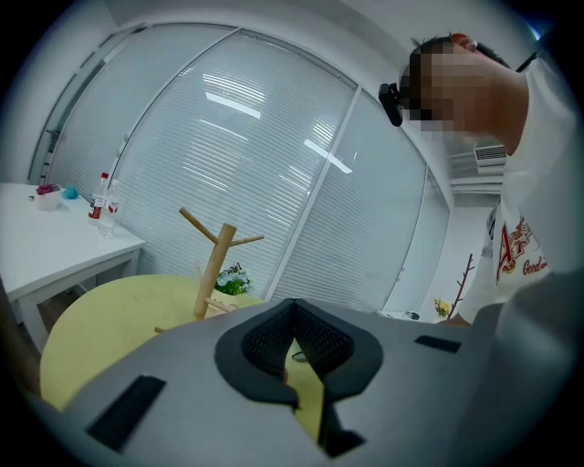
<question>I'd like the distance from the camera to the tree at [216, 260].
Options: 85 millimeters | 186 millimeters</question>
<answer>186 millimeters</answer>
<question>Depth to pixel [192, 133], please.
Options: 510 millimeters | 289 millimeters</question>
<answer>510 millimeters</answer>
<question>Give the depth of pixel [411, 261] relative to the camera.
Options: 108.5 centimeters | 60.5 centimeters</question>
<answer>108.5 centimeters</answer>
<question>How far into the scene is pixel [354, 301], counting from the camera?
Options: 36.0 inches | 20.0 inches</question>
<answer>36.0 inches</answer>
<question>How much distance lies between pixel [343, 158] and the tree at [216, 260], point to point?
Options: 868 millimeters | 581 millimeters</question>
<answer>868 millimeters</answer>
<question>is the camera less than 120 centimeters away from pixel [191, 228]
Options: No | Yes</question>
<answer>Yes</answer>
